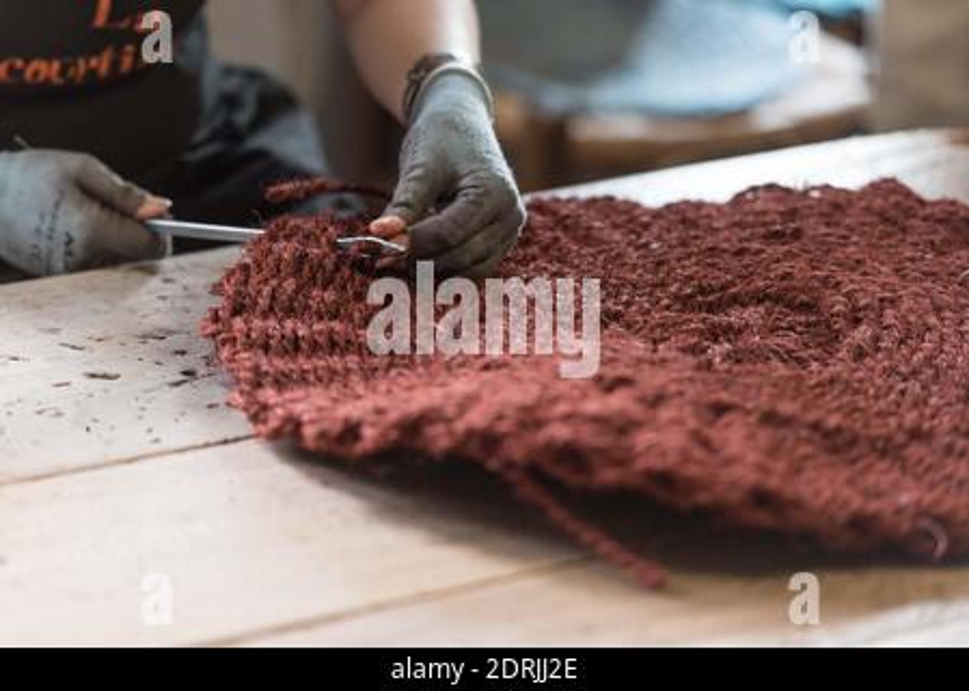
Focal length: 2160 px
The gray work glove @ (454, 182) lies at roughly 142.9 cm from the camera.
